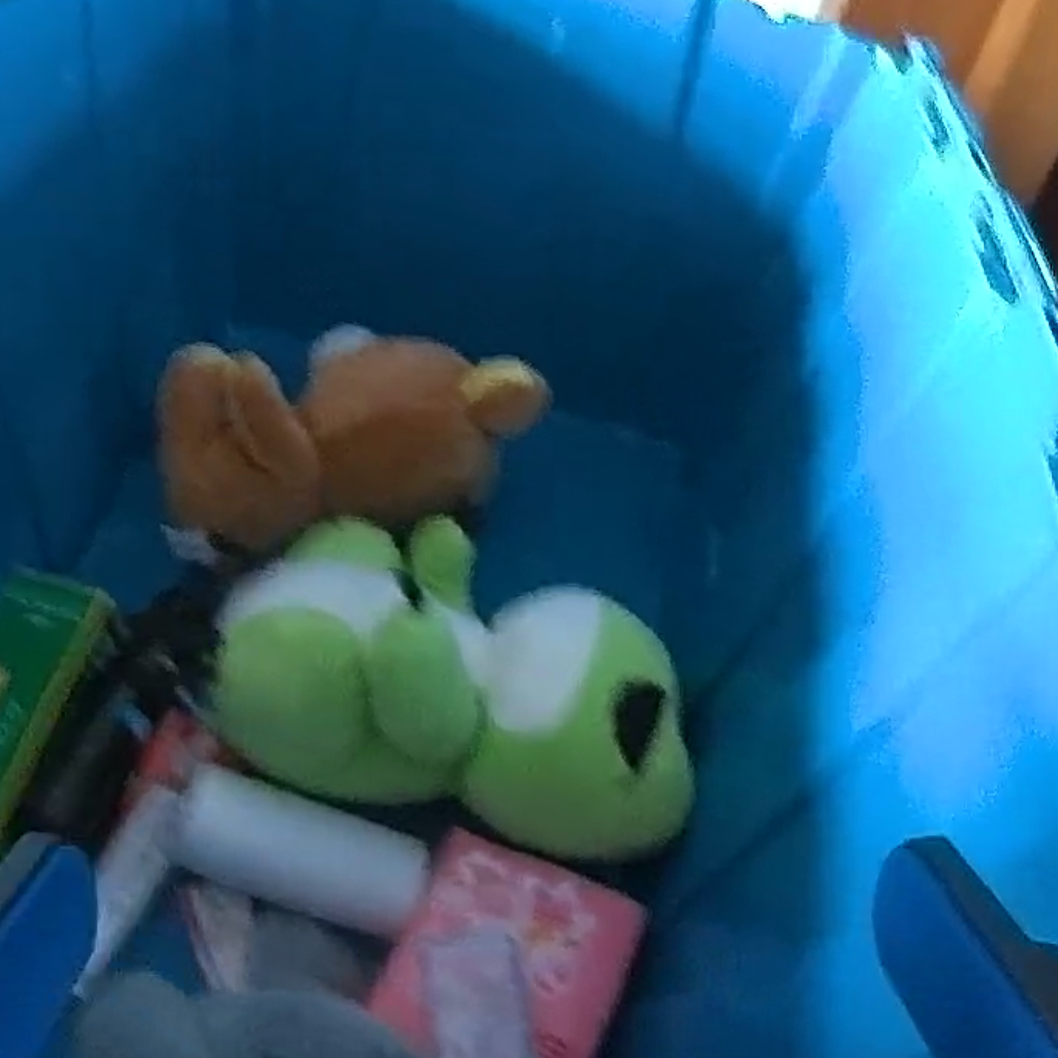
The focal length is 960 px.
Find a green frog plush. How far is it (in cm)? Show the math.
Location: (363, 684)
Edges: (222, 616), (681, 735)
Size in pixels = √((681 − 222)² + (735 − 616)²) = 474 px
Real size ≈ 18.7 cm
Depth = focal length × real size ÷ size in pixels = 960 × 18.7 ÷ 474 = 37.9 cm
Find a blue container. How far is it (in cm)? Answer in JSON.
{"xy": [827, 440], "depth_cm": 36.1}
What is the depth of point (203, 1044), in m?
0.278
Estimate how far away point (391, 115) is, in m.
0.484
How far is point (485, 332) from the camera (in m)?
0.575
